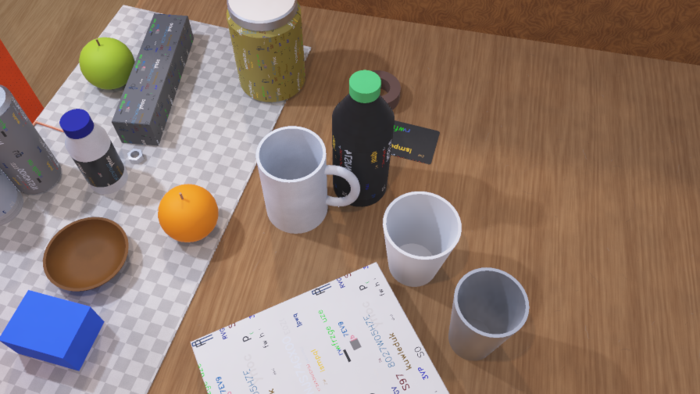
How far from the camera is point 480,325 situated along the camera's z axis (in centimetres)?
60.7

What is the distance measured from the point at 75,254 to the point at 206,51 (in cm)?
33.0

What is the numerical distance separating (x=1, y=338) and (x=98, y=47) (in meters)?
0.363

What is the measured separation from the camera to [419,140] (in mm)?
739

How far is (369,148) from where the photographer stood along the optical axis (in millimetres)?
594

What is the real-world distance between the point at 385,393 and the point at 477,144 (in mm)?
340

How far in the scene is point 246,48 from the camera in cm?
68.8

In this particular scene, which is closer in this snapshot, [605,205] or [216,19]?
[605,205]

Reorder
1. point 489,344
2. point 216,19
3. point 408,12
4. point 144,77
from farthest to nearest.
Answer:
point 408,12 > point 216,19 > point 144,77 > point 489,344

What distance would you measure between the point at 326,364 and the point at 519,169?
34.0 centimetres

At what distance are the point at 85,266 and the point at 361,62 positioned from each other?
433 mm

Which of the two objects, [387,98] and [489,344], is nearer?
[489,344]

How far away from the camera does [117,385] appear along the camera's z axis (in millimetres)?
571

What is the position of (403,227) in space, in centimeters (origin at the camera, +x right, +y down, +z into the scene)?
(5.7, 3.3, 63.1)

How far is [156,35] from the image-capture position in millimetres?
772

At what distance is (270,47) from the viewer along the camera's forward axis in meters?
0.682

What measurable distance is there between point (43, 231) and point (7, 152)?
0.097 metres

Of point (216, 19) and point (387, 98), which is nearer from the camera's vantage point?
point (387, 98)

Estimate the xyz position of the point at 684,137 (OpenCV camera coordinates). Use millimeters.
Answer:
(423, -75, 749)

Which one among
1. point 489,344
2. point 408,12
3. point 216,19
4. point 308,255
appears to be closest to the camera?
point 489,344

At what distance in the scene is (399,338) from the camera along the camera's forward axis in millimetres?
565

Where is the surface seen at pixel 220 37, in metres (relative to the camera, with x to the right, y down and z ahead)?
(-0.181, -0.223, 0.830)

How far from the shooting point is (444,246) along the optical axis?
0.612m
